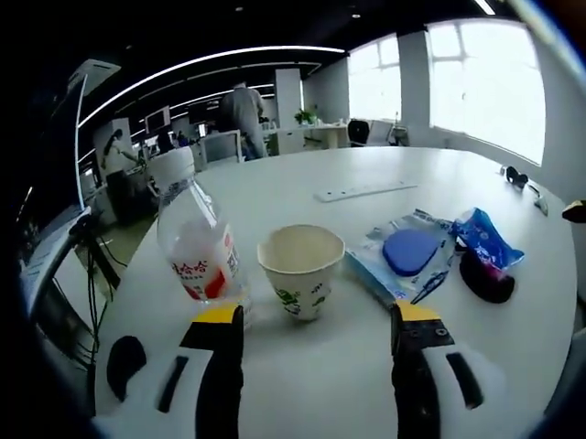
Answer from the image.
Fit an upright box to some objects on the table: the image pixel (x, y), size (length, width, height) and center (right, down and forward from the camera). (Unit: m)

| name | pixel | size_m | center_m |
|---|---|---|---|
| paper cup | [299, 262] | [0.074, 0.063, 0.081] | [0.010, 0.058, 0.183] |

